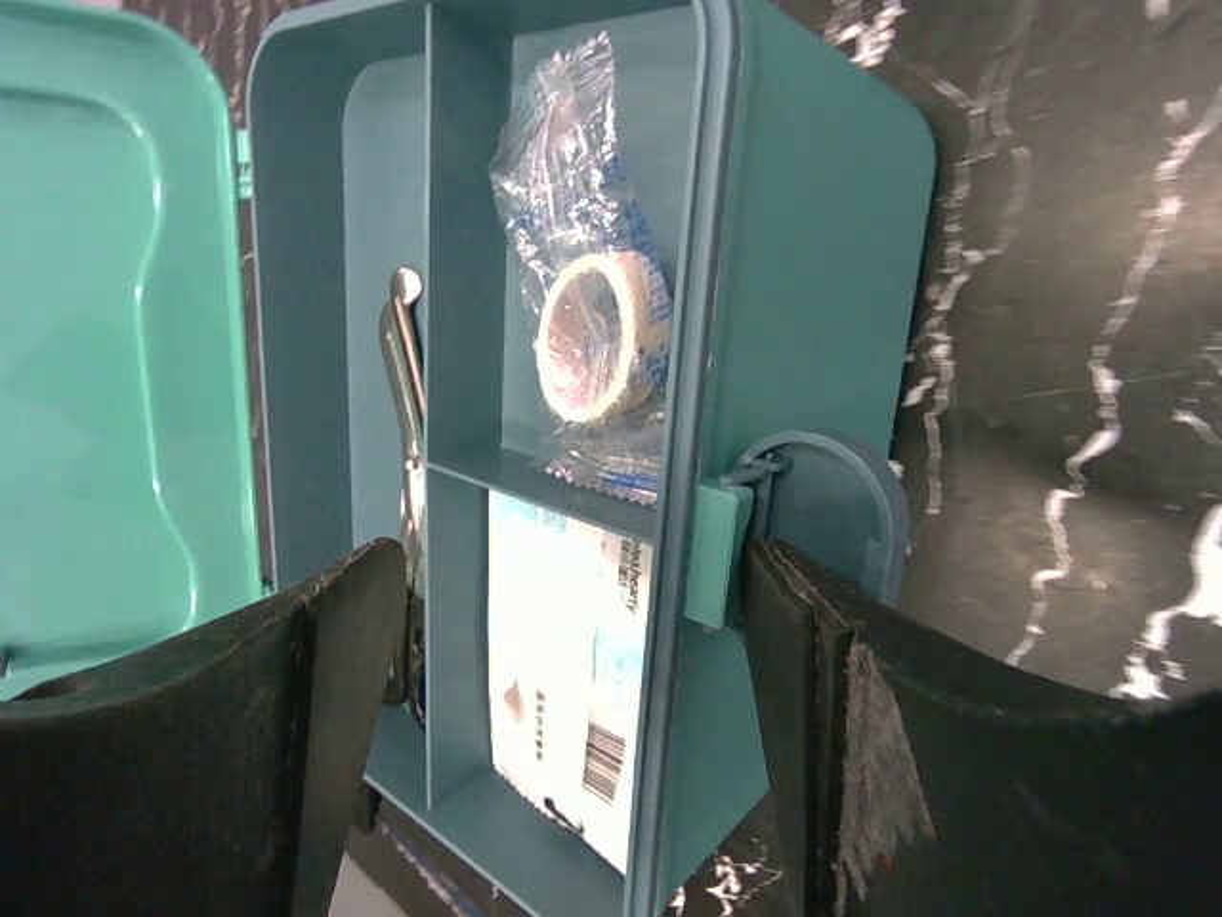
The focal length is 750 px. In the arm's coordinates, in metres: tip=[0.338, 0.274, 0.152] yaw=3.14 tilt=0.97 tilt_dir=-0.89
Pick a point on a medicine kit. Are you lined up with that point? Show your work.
Medicine kit: pixel (774, 170)
Spot straight below the gripper: (850, 462)
Offset right in the image: about 0.027 m, after correcting for the viewing angle (in raw pixels, the point is left of the landing spot)
Offset up in the image: about 0.072 m
Image right, in the arm's axes = (cos(yaw), sin(yaw)) = (cos(3.14), sin(3.14)) = (-1.000, 0.002)
Image up, in the arm's axes = (-sin(yaw), cos(yaw)) = (-0.002, -1.000)
Move = offset right * image right + offset up * image up = 0.027 * (-1.000, 0.002) + 0.072 * (-0.002, -1.000) = (-0.027, -0.072) m
New position = tip + move = (0.338, 0.274) + (-0.027, -0.072) = (0.311, 0.202) m
Length of the move = sqrt((-0.027)^2 + (-0.072)^2) = 0.077 m
Lined up (within 0.02 m)? 0.077 >= 0.02, so no
